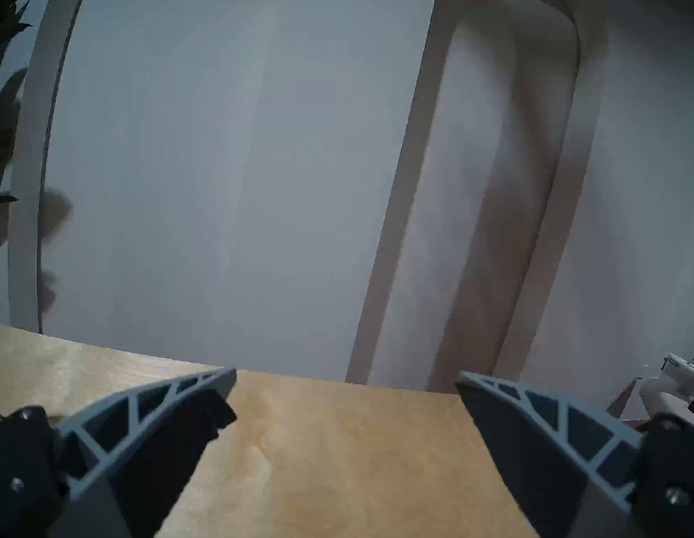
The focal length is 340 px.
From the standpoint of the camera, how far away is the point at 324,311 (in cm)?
123.8

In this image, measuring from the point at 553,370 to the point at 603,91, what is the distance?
48.78 inches

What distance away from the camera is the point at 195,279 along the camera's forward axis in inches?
51.62

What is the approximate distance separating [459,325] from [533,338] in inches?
12.83

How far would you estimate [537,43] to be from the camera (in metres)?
1.32

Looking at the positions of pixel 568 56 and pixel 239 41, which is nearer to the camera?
pixel 239 41

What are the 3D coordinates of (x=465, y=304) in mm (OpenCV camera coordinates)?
(549, 161, 1547)

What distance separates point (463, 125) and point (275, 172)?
80.3cm

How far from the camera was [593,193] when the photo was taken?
131.0cm

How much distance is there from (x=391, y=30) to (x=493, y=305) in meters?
1.22

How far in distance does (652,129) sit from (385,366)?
1659 mm

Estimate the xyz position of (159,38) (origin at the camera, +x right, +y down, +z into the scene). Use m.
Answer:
(-0.676, -0.835, 1.093)

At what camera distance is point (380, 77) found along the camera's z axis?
1082mm

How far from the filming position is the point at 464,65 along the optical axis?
1.30 metres

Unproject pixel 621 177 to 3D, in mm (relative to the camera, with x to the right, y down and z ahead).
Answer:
(1194, -403, 1317)

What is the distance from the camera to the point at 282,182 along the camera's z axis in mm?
1114

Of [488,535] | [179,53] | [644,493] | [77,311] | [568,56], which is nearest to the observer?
[644,493]

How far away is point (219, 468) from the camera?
0.23 metres

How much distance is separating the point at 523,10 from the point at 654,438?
1826mm

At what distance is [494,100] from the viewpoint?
4.442 ft

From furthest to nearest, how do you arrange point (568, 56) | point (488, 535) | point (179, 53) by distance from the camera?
point (568, 56), point (179, 53), point (488, 535)

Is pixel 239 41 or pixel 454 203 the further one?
pixel 454 203

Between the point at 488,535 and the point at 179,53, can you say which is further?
the point at 179,53
